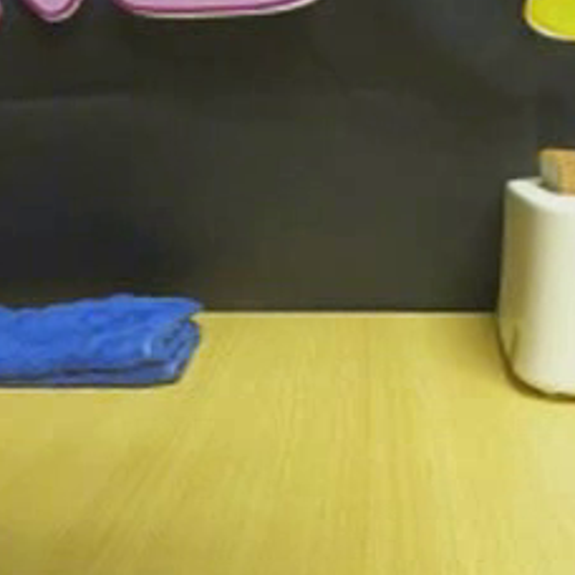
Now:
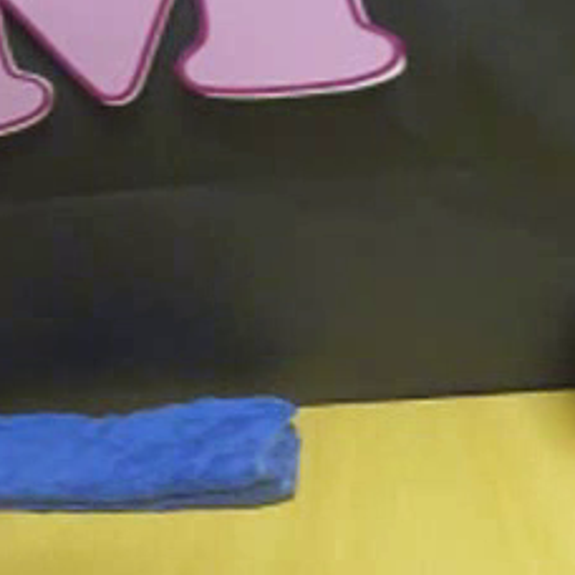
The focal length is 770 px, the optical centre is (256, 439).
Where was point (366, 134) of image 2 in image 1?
[284, 56]
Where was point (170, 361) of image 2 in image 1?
[85, 260]
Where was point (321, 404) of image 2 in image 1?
[230, 311]
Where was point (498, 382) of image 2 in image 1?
[403, 300]
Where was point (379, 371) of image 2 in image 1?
[282, 281]
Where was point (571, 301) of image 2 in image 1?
[476, 226]
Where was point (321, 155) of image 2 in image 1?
[237, 72]
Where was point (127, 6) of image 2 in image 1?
out of view
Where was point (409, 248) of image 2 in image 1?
[316, 163]
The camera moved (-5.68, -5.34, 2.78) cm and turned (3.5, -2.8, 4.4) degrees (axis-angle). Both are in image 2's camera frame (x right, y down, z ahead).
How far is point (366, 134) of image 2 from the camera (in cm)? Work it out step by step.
In image 1: (284, 56)
Lens distortion: too large to triangulate
Depth by eye ≈ 48.5 cm
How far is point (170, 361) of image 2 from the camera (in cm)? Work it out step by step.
In image 1: (85, 260)
Lens distortion: too large to triangulate
Depth by eye ≈ 62.1 cm
